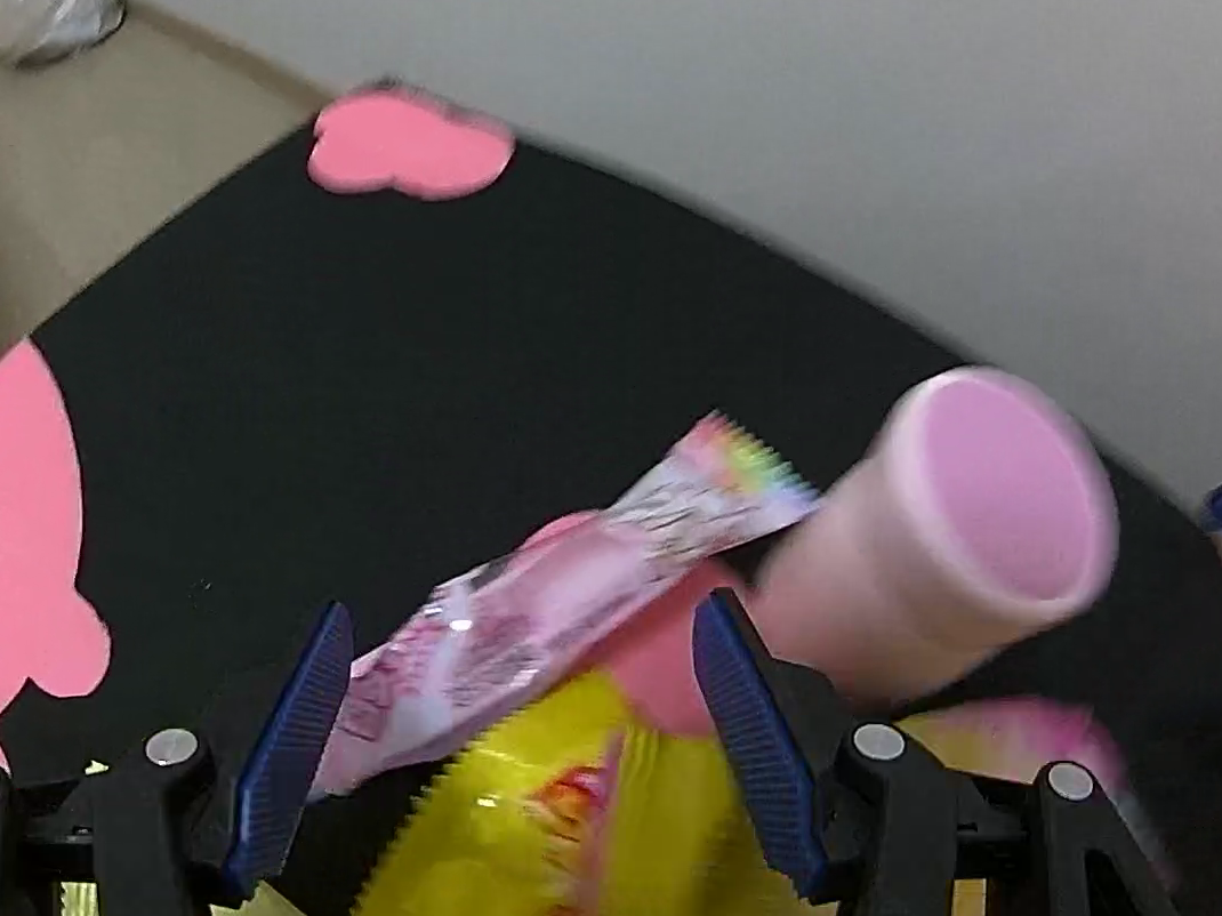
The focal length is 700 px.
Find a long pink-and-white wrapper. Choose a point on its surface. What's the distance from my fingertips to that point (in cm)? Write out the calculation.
Where the fingertips would meet: pixel (515, 621), depth ≈ 13.1 cm
Long pink-and-white wrapper: pixel (570, 579), depth ≈ 12.9 cm
Ahead = object depth − fingertip depth = 12.9 − 13.1 = -0.2 cm
Right of the fingertips ≈ 1.0 cm
Down from the fingertips ≈ -0.8 cm
Distance = √(ahead² + right² + down²) = √((-0.2)² + 1.0² + (-0.8)²) = 1.3 cm
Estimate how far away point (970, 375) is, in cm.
10.7
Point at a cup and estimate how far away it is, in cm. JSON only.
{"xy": [958, 533], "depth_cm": 9.0}
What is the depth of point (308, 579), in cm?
14.7
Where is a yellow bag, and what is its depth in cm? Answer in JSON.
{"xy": [638, 853], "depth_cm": 9.0}
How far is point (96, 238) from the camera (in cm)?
82.9
